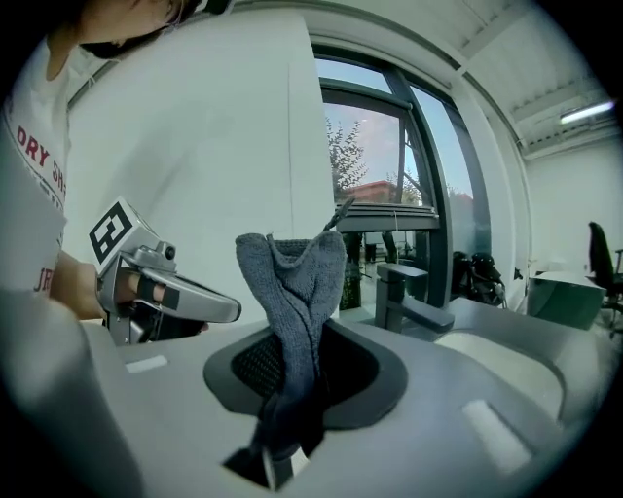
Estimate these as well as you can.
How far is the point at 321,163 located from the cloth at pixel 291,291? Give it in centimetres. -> about 26.0 cm
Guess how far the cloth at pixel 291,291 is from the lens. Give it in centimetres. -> about 8.6 cm
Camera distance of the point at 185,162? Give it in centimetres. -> about 21.8 cm
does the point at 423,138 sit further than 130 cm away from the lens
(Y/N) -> N
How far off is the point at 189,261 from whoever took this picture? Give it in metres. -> about 0.223 m
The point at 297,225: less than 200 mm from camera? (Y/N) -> N
